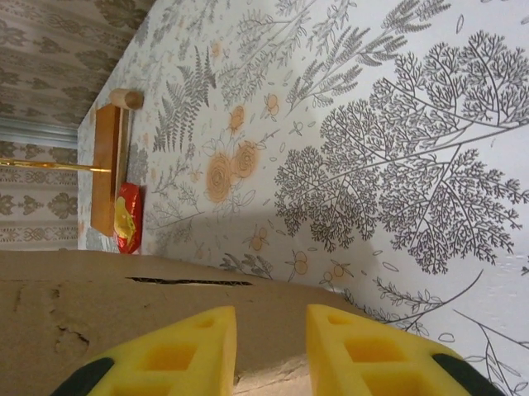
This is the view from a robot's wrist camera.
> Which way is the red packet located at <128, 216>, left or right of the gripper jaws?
left
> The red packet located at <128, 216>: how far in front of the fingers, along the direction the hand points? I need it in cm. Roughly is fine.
32 centimetres
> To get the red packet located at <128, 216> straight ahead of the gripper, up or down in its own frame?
down
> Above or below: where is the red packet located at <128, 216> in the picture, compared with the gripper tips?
above
